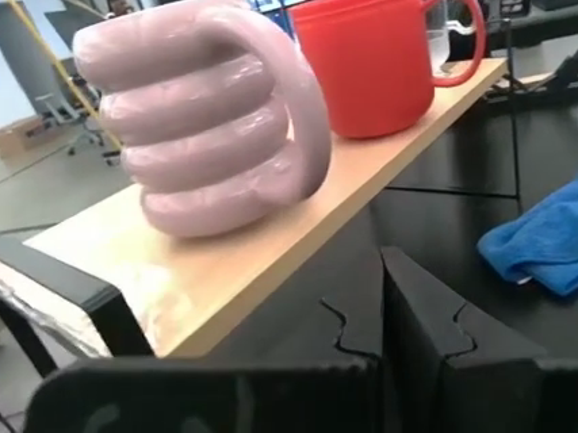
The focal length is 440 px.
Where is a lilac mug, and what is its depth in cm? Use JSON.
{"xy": [199, 72], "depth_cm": 18.5}
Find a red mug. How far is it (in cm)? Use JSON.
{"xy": [359, 26], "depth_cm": 25.6}
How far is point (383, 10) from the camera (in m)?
0.254
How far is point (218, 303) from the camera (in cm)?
17.1
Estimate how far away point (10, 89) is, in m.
4.878
